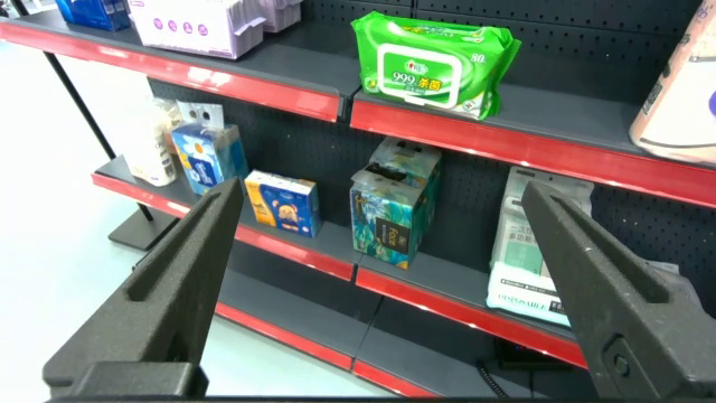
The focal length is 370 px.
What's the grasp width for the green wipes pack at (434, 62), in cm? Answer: Somewhere near 10.3 cm.
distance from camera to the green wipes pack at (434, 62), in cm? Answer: 45.4 cm from the camera.
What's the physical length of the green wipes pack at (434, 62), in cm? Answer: About 18.8 cm, I think.
